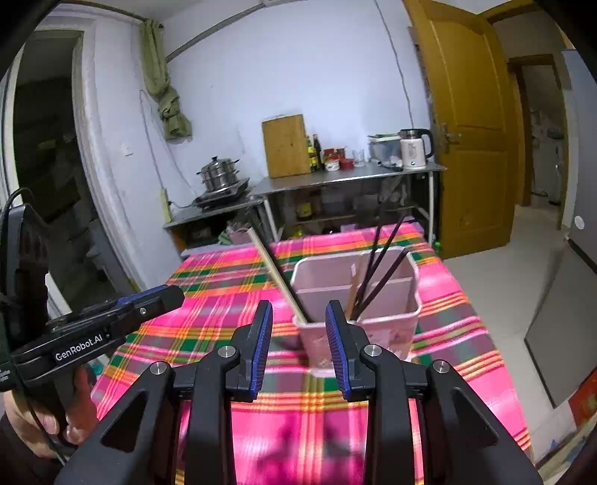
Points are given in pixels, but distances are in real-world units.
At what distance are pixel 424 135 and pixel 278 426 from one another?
1.464 metres

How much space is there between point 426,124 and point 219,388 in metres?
1.945

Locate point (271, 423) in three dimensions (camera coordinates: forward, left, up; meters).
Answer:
(0.239, 0.034, -0.227)

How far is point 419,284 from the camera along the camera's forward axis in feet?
1.325

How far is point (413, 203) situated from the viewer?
152.0cm

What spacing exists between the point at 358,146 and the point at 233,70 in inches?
44.85

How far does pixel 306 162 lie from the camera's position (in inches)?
60.75

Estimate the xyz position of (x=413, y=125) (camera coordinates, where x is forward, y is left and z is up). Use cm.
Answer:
(139.0, -88.4, 95.0)

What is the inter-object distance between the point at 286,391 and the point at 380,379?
10.69 inches

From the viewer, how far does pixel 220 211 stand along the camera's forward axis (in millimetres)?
1324

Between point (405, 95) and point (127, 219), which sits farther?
point (405, 95)

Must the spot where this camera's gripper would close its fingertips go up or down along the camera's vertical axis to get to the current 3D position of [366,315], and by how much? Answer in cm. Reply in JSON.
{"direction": "down", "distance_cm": 4.8}

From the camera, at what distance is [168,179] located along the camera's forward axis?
1.451 m

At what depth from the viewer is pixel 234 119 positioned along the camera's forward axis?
150.4 centimetres

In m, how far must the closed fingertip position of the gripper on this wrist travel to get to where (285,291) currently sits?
0.126

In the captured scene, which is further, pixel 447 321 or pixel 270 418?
pixel 447 321

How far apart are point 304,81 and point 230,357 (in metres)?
1.783

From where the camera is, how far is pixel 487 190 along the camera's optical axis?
1.206 meters

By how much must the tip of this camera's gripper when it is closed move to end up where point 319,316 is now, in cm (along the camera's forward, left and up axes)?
(16.2, -2.7, -4.9)

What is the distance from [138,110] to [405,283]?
179.6cm

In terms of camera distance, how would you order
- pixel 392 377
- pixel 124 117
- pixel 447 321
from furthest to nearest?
1. pixel 124 117
2. pixel 447 321
3. pixel 392 377

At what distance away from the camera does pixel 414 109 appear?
1.327 m

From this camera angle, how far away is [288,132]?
4.859ft

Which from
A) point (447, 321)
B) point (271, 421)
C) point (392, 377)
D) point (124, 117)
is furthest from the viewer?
point (124, 117)

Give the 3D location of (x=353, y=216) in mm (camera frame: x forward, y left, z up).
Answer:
(1583, -399, 242)

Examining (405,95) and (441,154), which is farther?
(405,95)

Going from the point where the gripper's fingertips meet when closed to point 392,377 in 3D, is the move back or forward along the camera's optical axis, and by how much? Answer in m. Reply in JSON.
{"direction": "back", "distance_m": 0.066}
